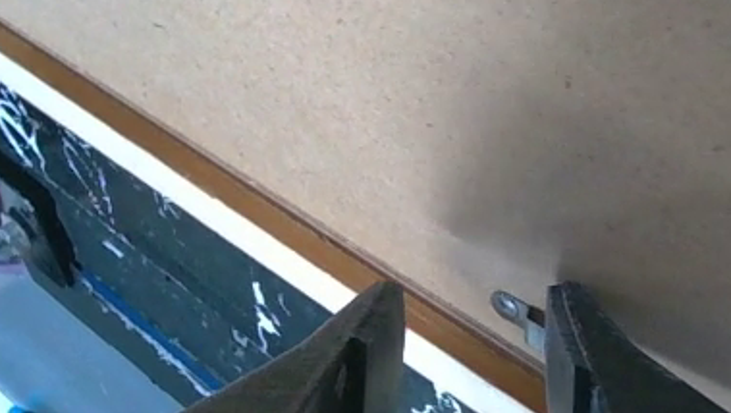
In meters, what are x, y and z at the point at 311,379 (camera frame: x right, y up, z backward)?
(-0.006, -0.019, -0.097)

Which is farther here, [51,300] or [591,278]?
[51,300]

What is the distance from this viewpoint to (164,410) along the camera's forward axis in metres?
0.468

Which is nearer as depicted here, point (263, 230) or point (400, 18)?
point (400, 18)

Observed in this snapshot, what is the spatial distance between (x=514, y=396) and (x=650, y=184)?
70 millimetres

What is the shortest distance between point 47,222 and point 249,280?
15.1 cm

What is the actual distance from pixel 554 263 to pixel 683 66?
0.052m

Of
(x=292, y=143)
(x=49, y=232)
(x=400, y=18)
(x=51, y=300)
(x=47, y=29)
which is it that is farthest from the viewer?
(x=51, y=300)

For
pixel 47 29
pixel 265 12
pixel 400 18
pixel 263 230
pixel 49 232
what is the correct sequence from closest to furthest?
pixel 400 18
pixel 265 12
pixel 263 230
pixel 47 29
pixel 49 232

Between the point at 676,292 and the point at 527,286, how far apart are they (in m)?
0.033

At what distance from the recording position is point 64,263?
415mm

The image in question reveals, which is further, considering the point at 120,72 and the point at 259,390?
the point at 120,72

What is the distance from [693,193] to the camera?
0.114 m

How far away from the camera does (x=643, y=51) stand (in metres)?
0.106

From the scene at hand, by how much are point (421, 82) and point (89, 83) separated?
0.424ft

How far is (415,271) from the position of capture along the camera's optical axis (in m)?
0.181

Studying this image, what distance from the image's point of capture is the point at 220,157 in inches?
8.38

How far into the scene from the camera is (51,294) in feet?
1.574

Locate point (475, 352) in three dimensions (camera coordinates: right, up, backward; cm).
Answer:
(2.4, -3.1, -17.9)

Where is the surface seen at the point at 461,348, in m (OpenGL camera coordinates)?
(0.021, -0.031, -0.181)

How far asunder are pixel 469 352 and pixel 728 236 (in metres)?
0.077

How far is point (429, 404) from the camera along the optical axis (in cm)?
24.1

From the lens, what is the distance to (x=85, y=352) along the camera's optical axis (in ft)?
1.688
